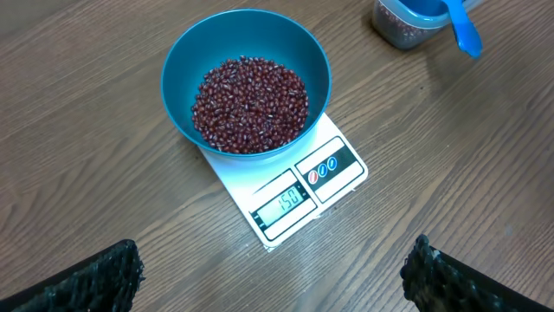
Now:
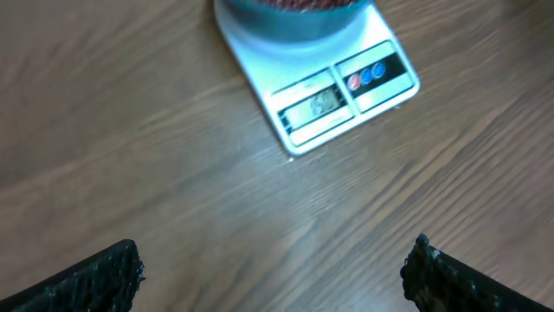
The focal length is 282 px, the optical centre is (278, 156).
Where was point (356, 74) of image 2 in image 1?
[313, 169]
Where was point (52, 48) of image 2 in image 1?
[59, 178]
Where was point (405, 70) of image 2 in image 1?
[355, 159]
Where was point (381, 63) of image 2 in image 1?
[333, 157]
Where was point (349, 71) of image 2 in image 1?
[307, 168]
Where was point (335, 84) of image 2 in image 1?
[297, 181]
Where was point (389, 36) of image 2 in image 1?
[338, 133]
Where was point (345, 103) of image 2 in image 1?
[308, 196]
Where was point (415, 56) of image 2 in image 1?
[364, 141]
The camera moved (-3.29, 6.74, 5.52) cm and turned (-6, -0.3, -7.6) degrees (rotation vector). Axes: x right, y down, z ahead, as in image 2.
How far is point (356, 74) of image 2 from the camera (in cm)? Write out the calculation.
In image 1: (313, 169)
Lens distortion: small
Corrected for the turn = (313, 169) rotated by (6, 0.3, 7.6) degrees = (314, 144)
Parallax in y = 144 - 74 = 70 px
Pixels from centre = 144 - 156 = -12 px
Depth = (focal length × move down - pixels from centre × move ahead) / parallax = (282 × 6.74 - (-12) × 5.52) / 70 = (1900.68 - (-66.24)) / 70 = 1966.92 / 70 = 28.1 cm
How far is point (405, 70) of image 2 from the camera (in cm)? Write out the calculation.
In image 1: (355, 159)
Lens distortion: small
Corrected for the turn = (355, 159) rotated by (6, 0.3, 7.6) degrees = (358, 140)
Parallax in y = 140 - 70 = 70 px
Pixels from centre = 140 - 156 = -16 px
Depth = (focal length × move down - pixels from centre × move ahead) / parallax = (282 × 6.74 - (-16) × 5.52) / 70 = (1900.68 - (-88.32)) / 70 = 1989 / 70 = 28.4 cm
